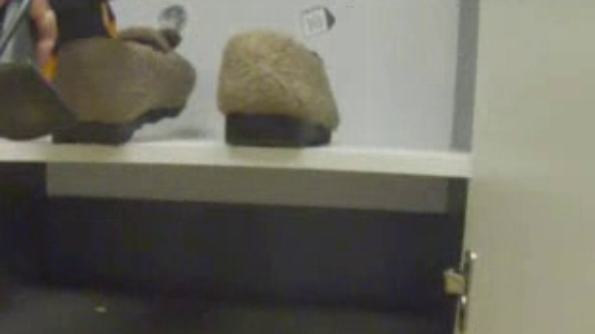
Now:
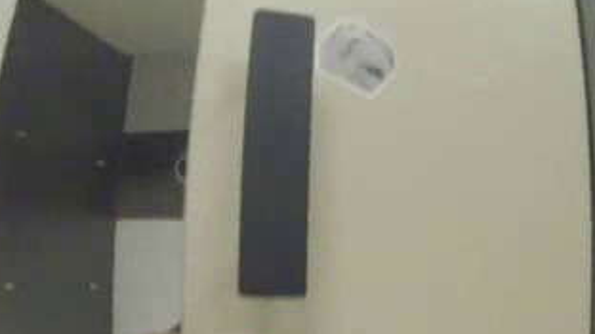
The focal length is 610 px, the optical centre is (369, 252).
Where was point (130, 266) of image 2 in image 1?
hidden
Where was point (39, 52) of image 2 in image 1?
out of view
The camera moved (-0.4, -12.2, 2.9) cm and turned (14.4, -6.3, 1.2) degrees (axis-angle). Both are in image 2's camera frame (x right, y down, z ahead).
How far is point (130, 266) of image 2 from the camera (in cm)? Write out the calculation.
Same point in image 1: hidden, so can't triangulate
Depth by eye ≈ 69.9 cm
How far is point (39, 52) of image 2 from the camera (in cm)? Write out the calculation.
Same point in image 1: out of view, so can't triangulate
Depth by eye ≈ 51.7 cm
